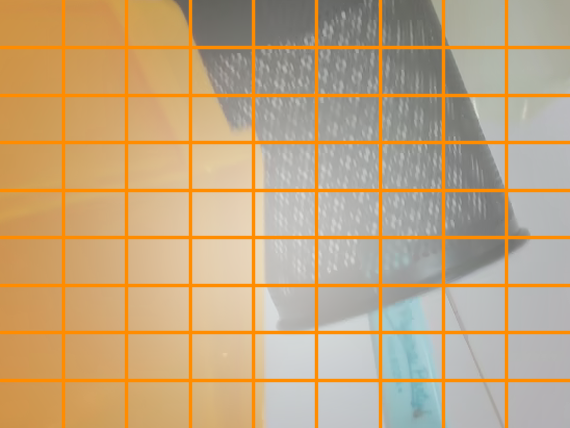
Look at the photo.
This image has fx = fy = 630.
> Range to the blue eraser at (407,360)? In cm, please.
About 15.8 cm.
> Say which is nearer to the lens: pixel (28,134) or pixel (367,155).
Pixel (28,134) is closer.
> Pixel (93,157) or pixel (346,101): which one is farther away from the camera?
That's pixel (346,101).
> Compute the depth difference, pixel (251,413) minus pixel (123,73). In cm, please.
Around 3.0 cm, I think.
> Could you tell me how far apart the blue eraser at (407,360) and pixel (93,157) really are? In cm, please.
9.3 cm or so.
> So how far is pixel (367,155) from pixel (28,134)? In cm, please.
~8.7 cm
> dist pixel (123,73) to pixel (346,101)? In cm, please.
Around 6.9 cm.
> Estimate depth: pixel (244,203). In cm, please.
I'd say 12.3 cm.
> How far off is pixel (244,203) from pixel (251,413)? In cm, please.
The distance is about 4.8 cm.
